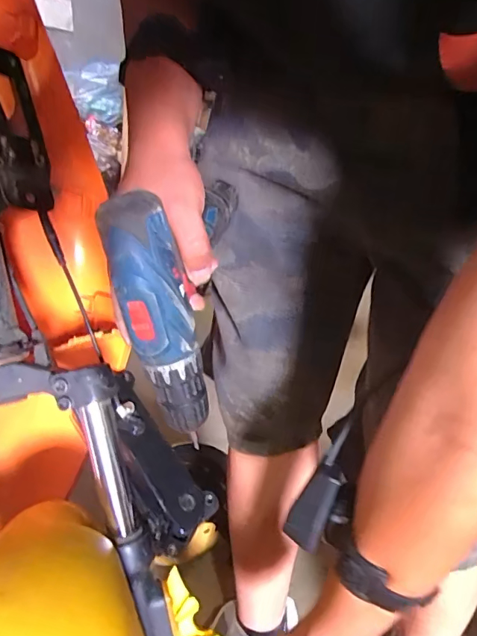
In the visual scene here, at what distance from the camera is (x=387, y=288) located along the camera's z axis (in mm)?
398

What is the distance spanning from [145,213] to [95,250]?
0.814ft

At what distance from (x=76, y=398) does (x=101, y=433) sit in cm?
4.0

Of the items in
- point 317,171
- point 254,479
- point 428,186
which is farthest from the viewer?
point 254,479

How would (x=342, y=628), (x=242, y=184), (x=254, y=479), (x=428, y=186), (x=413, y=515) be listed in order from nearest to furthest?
1. (x=413, y=515)
2. (x=342, y=628)
3. (x=428, y=186)
4. (x=242, y=184)
5. (x=254, y=479)

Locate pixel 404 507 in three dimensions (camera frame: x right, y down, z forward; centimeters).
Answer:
(9.8, 11.2, 26.1)

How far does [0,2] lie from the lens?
473 mm

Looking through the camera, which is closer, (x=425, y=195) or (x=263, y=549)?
(x=425, y=195)

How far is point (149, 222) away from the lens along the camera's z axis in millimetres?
286

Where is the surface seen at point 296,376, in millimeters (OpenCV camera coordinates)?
(61, 62, 470)

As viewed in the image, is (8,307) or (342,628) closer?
(342,628)

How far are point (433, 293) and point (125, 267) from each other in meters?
0.240

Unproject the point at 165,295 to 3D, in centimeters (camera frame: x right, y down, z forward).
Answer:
(-4.9, -1.5, 30.3)

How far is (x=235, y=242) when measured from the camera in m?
0.457

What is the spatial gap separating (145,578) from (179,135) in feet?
1.202

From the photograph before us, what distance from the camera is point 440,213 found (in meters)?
0.357

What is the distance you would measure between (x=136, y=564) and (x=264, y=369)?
211 millimetres

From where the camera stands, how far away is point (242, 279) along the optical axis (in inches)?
18.08

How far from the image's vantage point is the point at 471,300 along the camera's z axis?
0.215 m

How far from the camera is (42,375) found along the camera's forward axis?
0.369m

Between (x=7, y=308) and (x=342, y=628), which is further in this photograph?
(x=7, y=308)

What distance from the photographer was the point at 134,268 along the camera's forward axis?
0.950 ft

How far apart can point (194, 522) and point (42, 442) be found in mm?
233
